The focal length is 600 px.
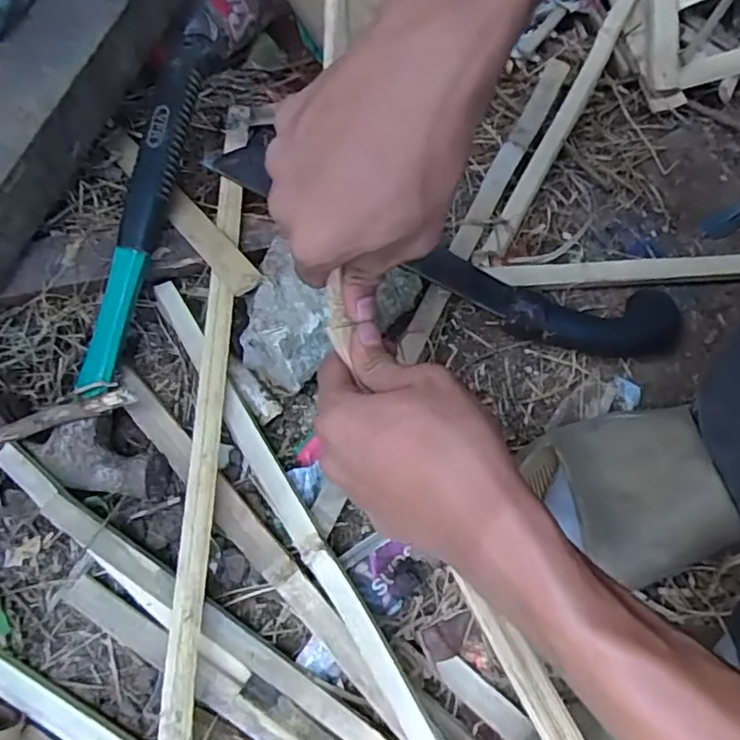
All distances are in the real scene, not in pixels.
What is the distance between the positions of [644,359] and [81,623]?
442 mm

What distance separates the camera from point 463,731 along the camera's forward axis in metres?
0.380

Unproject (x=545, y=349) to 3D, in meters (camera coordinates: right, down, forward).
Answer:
(0.135, -0.016, 0.463)

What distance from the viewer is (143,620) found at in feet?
1.223

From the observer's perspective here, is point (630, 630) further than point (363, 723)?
No

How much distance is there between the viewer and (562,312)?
0.444m

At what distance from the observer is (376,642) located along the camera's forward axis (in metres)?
0.353

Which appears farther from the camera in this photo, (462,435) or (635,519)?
(635,519)

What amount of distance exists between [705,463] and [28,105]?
1.592 ft

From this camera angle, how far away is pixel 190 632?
349 mm

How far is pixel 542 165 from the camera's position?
51.8cm

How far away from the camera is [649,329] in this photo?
45.6 cm

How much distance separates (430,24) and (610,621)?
22.3 centimetres

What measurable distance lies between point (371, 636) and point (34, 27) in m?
0.458

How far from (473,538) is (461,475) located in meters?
0.024

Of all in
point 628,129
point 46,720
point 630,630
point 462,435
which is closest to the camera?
point 630,630

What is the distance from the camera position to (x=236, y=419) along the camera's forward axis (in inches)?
16.05

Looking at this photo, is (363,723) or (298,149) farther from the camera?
(363,723)

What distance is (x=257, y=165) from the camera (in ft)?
1.550

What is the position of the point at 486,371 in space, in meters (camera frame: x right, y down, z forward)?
(0.088, 0.001, 0.453)

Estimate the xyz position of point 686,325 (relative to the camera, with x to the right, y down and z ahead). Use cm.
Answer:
(25.8, -3.6, 49.0)

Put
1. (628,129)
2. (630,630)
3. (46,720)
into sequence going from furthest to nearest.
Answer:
(628,129) → (46,720) → (630,630)

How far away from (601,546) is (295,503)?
7.55 inches
